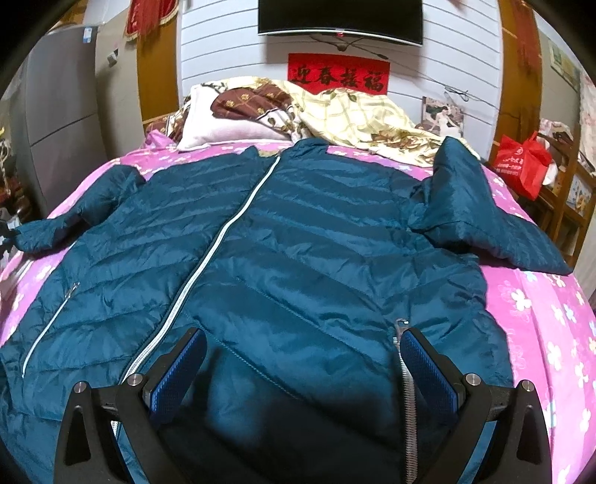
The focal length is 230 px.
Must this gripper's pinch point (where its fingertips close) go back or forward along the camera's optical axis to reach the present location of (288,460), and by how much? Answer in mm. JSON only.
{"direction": "back", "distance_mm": 44}

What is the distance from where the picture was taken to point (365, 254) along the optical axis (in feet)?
0.689

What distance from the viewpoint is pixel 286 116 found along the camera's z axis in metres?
0.662

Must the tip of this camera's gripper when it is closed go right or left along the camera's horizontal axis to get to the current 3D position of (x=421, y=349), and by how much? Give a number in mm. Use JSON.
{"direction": "right", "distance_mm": 53}

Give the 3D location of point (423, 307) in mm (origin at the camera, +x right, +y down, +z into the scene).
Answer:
(96, 34, 159)

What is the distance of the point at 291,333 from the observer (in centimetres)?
14.6

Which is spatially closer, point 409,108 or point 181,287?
point 181,287

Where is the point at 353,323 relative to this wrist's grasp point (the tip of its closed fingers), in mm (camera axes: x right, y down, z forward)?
(36, 5, 23)

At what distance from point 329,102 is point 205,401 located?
1.063m

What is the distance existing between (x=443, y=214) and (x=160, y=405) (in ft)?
0.962

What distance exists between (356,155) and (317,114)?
0.402 m

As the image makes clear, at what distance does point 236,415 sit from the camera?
101 mm

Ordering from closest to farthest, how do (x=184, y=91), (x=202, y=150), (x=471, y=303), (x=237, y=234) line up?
(x=471, y=303) < (x=237, y=234) < (x=202, y=150) < (x=184, y=91)

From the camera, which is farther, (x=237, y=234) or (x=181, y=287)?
(x=237, y=234)

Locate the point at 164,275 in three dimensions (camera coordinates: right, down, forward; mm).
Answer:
(-125, 10, 185)

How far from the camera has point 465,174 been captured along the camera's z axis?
0.230 meters

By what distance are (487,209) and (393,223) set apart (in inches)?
5.29

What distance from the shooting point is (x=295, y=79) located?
865 millimetres

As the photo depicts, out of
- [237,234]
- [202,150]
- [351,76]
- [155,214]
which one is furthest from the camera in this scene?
[351,76]

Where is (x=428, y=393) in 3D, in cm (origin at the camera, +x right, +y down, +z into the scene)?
(5.3, 5.4, 7.4)

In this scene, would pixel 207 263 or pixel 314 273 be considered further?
pixel 207 263

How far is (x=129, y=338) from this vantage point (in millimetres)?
130

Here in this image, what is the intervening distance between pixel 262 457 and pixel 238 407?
32 mm

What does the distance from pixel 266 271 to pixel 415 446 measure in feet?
0.552

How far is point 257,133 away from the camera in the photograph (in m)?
0.678

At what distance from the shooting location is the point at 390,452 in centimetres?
8.9

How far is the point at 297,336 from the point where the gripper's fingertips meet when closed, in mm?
18
